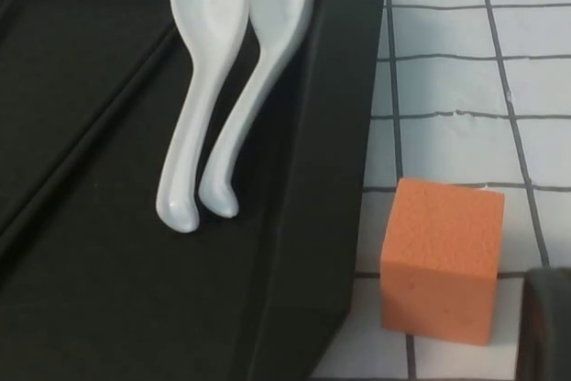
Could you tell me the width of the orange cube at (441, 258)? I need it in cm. 3.7 centimeters
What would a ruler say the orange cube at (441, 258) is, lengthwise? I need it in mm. 53 millimeters
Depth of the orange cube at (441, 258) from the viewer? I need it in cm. 26.9 centimeters
